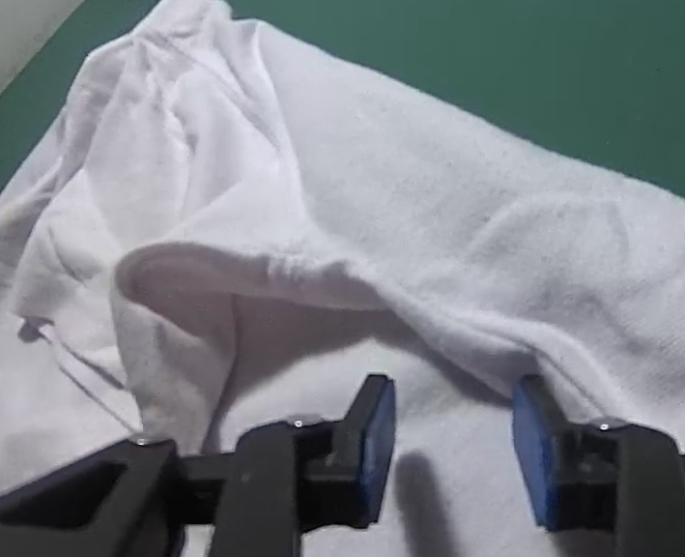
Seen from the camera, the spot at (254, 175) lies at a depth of twenty-five centimetres.
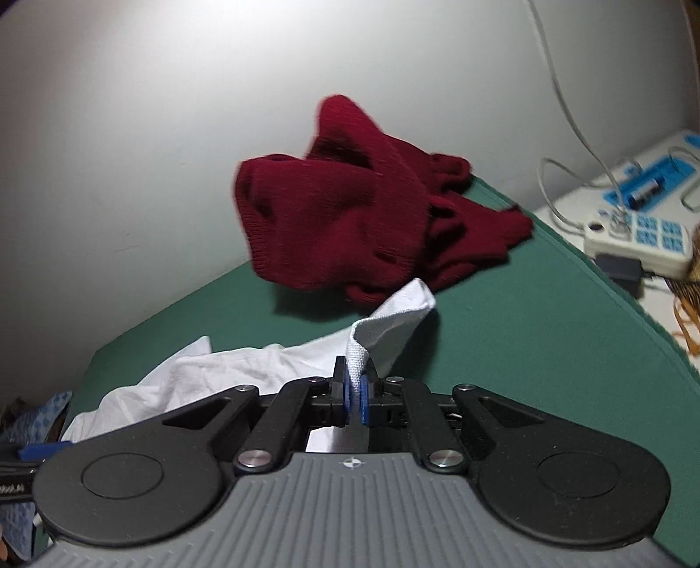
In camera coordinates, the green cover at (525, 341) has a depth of nineteen centimetres.
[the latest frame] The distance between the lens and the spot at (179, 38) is twenty-six centimetres.
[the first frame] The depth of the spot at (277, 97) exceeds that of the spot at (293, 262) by seven centimetres.
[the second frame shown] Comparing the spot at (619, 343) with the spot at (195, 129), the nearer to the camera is the spot at (619, 343).
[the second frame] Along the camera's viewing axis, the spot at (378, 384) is ten centimetres out.
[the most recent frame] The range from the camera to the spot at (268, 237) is twenty-seven centimetres.
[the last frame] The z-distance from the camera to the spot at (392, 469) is five centimetres.
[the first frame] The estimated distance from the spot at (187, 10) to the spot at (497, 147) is twenty centimetres.
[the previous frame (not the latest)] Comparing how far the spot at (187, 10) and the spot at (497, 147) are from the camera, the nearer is the spot at (497, 147).
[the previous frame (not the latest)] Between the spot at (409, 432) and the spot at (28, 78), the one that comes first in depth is the spot at (409, 432).
